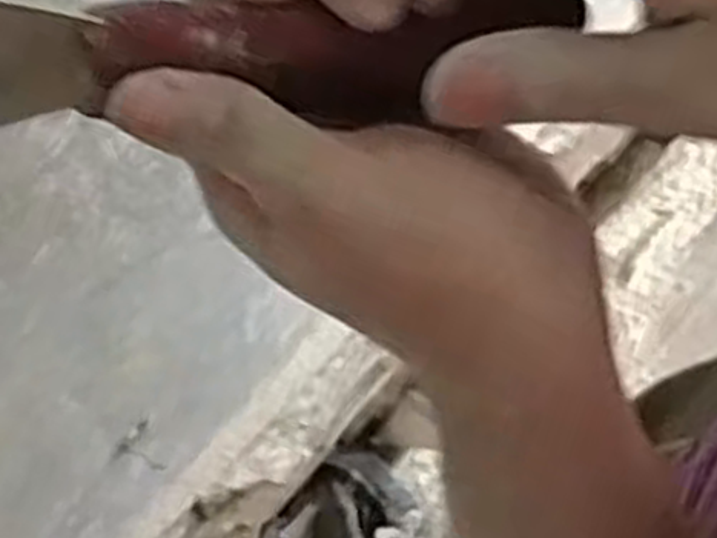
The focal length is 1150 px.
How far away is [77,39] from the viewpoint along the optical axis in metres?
0.226

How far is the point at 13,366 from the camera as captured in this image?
47.6cm

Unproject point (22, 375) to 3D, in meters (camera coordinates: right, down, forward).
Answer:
(-0.147, 0.046, 0.491)

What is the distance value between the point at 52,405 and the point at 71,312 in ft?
0.269

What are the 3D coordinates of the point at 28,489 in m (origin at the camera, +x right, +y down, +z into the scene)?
(-0.180, 0.119, 0.615)

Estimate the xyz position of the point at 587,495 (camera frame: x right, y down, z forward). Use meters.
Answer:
(0.049, 0.049, 0.256)

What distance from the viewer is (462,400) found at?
0.251 meters

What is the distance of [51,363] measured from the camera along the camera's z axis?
51.0 cm

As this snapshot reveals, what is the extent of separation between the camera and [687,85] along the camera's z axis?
21.7 cm

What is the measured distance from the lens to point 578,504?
0.257m

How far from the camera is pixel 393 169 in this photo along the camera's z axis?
22.9cm

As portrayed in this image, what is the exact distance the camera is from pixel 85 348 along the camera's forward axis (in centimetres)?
53.9

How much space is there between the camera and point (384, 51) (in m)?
0.249
